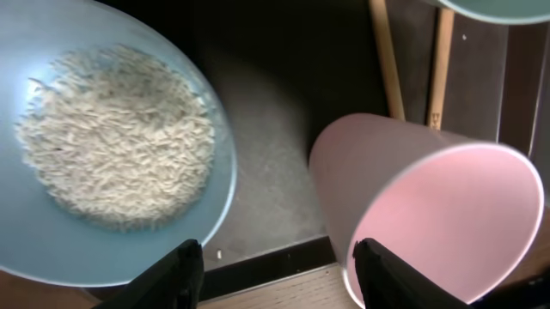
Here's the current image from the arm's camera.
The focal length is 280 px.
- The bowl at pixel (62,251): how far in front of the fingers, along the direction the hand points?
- About 0.027 m, forward only.
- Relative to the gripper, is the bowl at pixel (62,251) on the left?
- Yep.
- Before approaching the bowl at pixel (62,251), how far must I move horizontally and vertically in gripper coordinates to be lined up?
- The gripper should go 0.102 m to the left and 0.028 m down.
